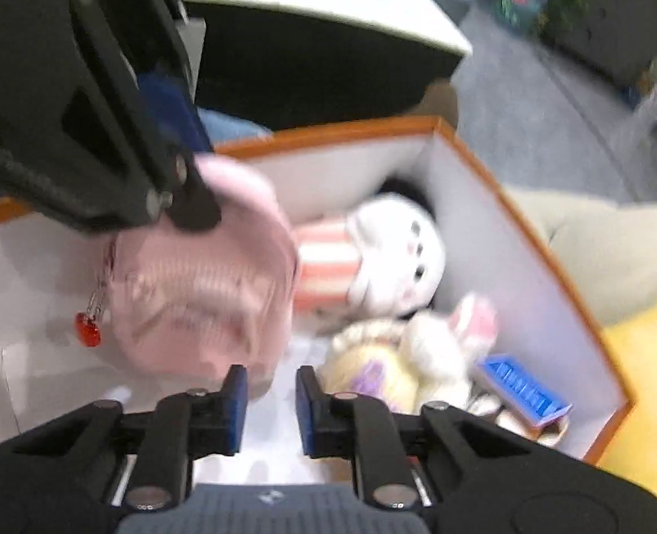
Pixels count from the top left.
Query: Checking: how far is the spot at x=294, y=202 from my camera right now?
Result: 23.6 cm
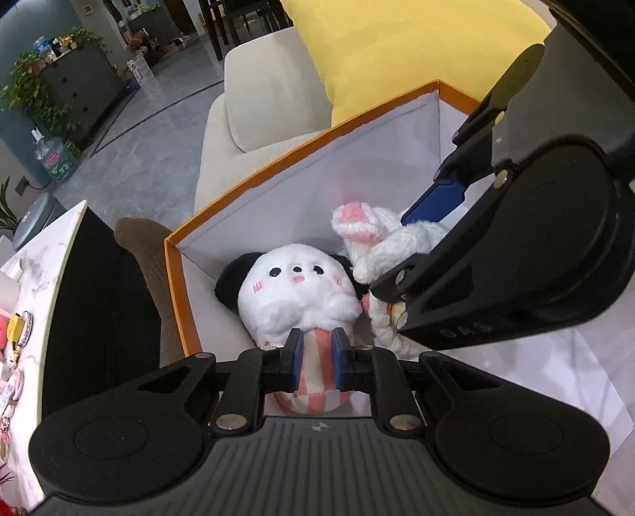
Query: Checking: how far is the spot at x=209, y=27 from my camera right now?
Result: 177.0 cm
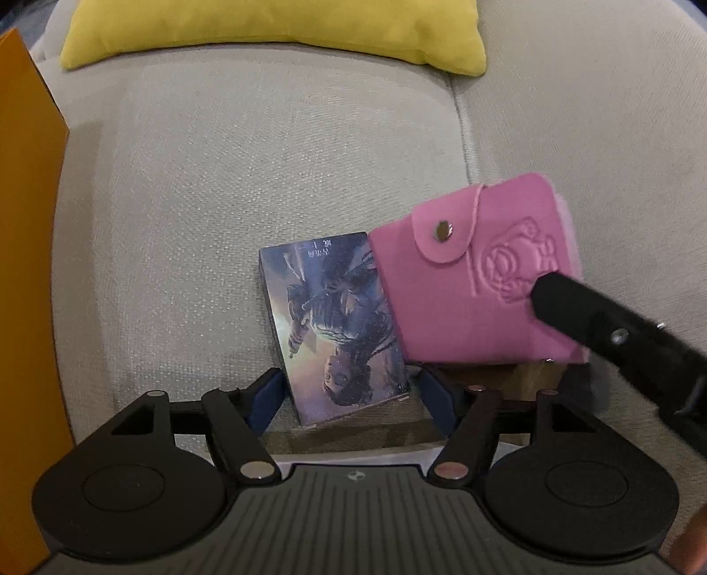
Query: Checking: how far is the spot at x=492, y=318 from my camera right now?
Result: 12.5 cm
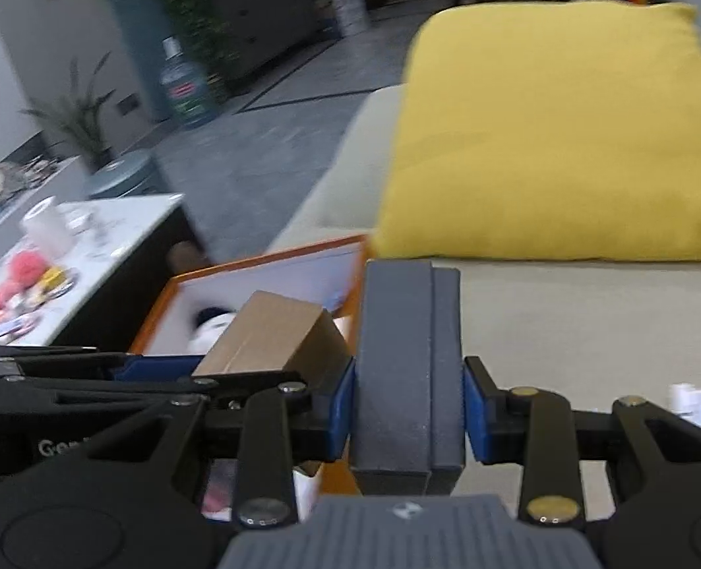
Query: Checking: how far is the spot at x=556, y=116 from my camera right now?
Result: 50.8 cm
